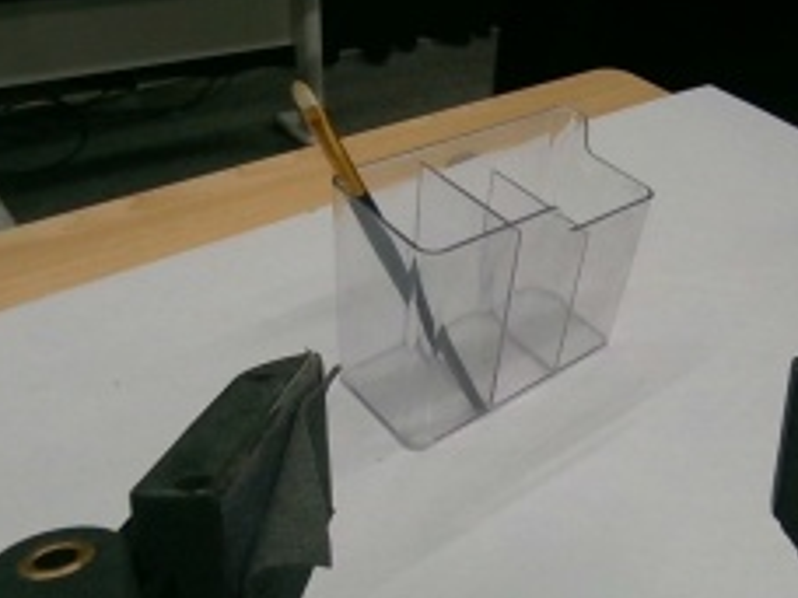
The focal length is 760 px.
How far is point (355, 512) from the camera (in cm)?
29.6
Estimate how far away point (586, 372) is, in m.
0.370
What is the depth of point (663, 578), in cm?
29.0
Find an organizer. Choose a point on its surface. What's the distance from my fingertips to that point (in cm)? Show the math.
Where the fingertips would meet: pixel (545, 425), depth ≈ 11.4 cm
Organizer: pixel (488, 232), depth ≈ 26.3 cm
Forward = object depth - fingertip depth = 26.3 - 11.4 = 14.9 cm
Right of the fingertips ≈ -0.7 cm
Down from the fingertips ≈ -5.7 cm
Distance = √(forward² + right² + down²) = √(14.9² + (-0.7)² + (-5.7)²) = 16.0 cm
